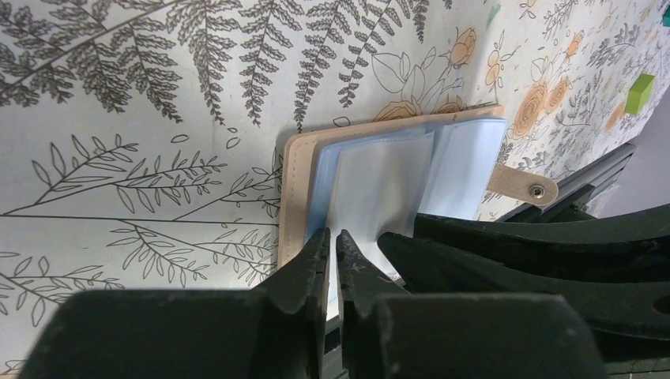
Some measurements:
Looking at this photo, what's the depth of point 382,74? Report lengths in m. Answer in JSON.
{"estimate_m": 0.139}
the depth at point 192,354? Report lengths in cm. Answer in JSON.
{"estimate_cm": 3.0}
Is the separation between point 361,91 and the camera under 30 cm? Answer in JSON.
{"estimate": true}
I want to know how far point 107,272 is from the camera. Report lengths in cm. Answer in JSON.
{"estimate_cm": 10.5}
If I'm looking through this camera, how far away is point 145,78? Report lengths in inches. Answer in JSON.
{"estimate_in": 3.4}
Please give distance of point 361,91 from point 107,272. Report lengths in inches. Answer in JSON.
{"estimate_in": 4.3}
